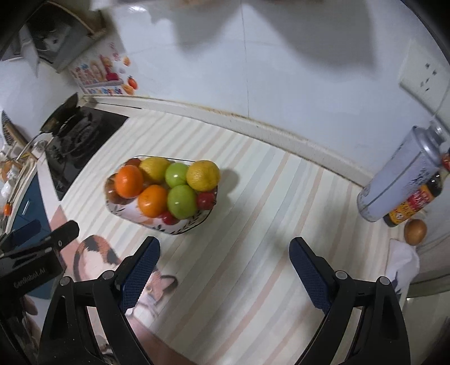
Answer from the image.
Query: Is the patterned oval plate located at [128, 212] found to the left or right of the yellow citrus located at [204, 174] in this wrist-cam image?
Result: Left.
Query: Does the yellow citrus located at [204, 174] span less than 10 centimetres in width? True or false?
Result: True.
